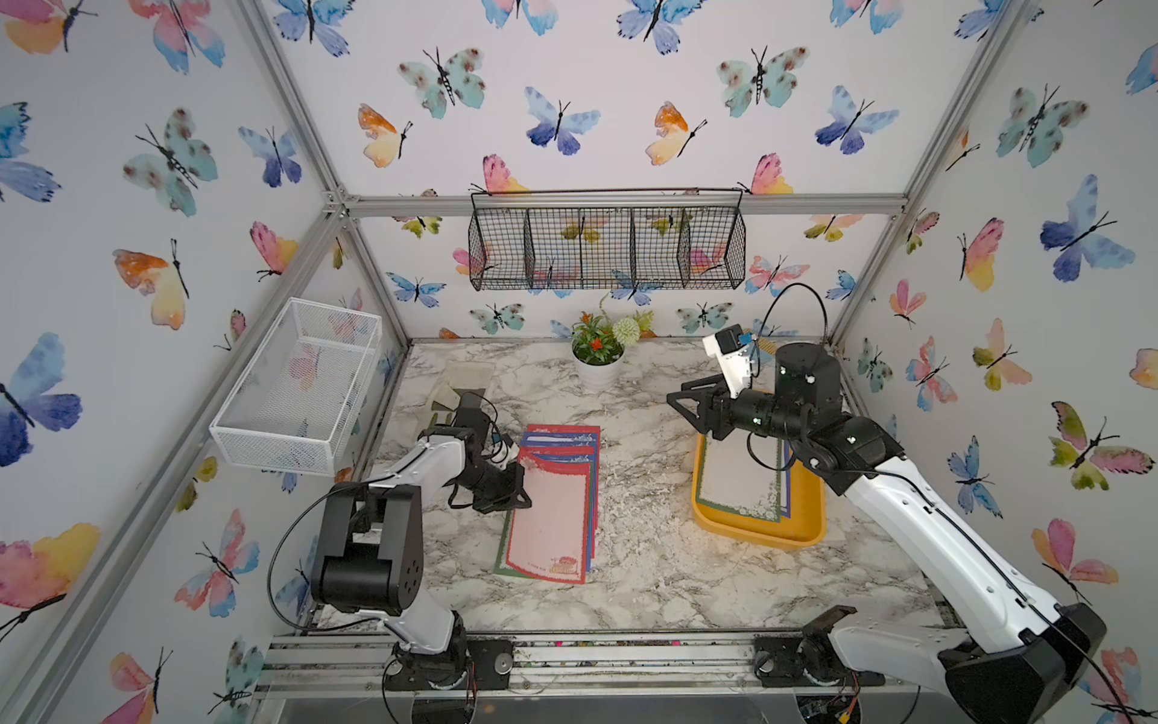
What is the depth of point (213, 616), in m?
0.67
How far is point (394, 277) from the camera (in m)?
1.12
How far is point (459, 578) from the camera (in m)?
0.85
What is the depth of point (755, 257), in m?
1.09
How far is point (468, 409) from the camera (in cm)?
79.4
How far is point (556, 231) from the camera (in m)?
0.98
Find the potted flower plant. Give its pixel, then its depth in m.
(599, 344), 1.012 m
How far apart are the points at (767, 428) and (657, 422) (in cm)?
47.2
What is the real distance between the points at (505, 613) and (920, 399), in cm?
93.4
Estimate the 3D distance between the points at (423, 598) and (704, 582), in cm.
50.5
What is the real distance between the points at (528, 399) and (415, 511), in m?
0.63
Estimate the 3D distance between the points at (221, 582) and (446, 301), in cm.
73.1
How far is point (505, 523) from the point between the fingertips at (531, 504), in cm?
6.6
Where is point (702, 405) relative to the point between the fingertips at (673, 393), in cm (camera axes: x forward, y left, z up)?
-7.6, -2.7, -1.5
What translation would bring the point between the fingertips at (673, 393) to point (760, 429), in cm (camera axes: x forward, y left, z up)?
-9.5, -9.8, -4.5
